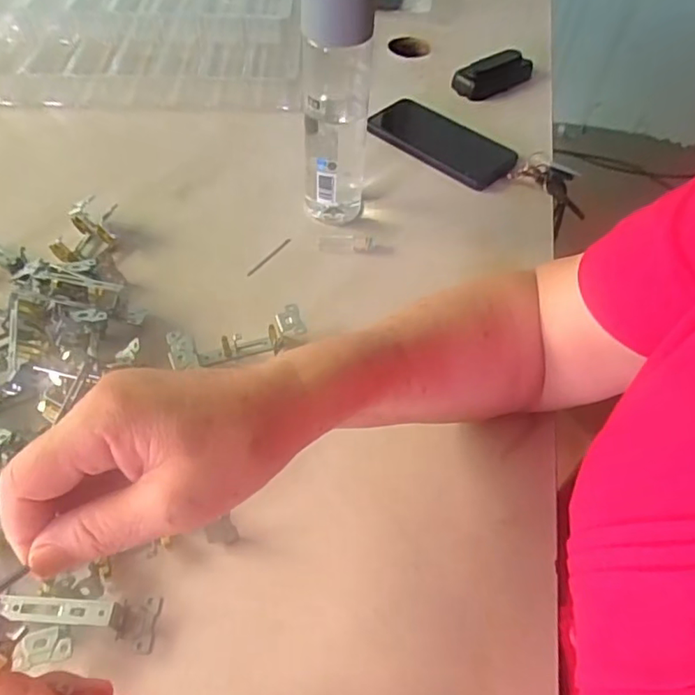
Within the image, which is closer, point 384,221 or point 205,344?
point 205,344

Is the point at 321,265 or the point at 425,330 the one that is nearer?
the point at 425,330

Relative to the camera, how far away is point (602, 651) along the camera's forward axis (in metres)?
0.22

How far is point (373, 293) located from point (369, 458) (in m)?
0.18

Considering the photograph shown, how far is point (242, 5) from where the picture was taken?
87.3 cm

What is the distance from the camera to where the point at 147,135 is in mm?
657

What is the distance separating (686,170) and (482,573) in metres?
2.38

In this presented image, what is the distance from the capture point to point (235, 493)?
230 mm

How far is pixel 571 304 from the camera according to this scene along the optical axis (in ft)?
1.17

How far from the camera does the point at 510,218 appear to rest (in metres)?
0.58

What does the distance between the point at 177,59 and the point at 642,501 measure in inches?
30.51

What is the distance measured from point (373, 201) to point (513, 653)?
435mm

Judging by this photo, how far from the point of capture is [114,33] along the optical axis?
2.326 feet

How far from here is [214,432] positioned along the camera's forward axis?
0.23 meters

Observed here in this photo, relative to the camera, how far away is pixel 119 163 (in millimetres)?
617

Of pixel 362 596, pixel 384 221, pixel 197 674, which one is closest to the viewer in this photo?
pixel 197 674

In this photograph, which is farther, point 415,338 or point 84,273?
point 84,273

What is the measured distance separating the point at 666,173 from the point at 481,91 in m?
1.85

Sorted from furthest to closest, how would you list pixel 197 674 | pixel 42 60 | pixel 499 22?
1. pixel 499 22
2. pixel 42 60
3. pixel 197 674

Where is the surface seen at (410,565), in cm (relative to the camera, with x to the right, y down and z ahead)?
(4.1, 14.2, 35.2)

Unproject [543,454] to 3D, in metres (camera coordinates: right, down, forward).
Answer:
(0.144, 0.079, 0.407)

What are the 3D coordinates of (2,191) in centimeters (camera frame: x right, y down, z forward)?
(-35.7, -16.0, 57.9)

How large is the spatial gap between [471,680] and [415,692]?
0.03m
